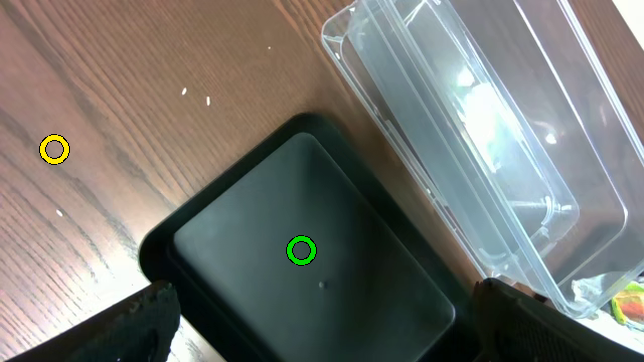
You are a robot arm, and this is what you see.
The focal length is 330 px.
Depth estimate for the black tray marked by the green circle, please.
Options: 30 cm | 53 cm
30 cm
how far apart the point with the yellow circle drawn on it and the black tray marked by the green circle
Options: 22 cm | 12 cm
22 cm
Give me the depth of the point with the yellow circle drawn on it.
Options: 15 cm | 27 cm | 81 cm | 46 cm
27 cm
